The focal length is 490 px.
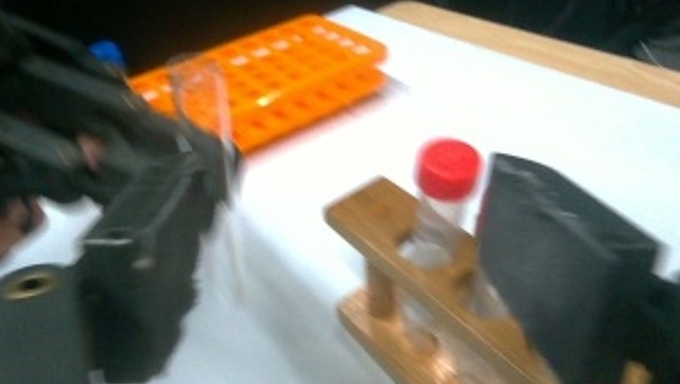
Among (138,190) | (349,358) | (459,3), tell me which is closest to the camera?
(138,190)

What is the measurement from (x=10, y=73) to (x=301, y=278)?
0.192 meters

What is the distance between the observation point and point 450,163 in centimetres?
16.3

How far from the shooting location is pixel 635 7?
1661 millimetres

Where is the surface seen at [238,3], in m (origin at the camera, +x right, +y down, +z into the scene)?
(-0.249, -0.463, 1.162)

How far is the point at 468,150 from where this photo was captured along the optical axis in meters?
0.167

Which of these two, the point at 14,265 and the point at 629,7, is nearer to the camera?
the point at 14,265

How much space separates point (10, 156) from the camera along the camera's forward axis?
134 millimetres

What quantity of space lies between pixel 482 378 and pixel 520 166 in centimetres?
15.0

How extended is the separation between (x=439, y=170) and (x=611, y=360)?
91 millimetres

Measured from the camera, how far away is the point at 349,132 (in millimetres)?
417

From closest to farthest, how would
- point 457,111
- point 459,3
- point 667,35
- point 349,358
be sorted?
point 349,358 → point 457,111 → point 459,3 → point 667,35

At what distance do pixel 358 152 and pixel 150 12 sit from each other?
2.620 ft

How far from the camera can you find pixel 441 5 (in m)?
1.601

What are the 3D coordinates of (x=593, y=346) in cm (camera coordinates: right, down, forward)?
(3.6, 2.2, 7.6)

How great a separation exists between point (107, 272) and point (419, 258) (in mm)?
140

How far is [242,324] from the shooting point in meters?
0.278

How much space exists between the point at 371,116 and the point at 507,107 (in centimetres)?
11.3

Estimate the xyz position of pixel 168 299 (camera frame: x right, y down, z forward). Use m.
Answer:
(-0.027, 0.017, 0.075)

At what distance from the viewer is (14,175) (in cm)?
13.3

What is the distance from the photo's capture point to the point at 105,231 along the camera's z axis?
0.068 m

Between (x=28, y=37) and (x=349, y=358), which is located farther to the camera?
(x=349, y=358)

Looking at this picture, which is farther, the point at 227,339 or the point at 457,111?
the point at 457,111
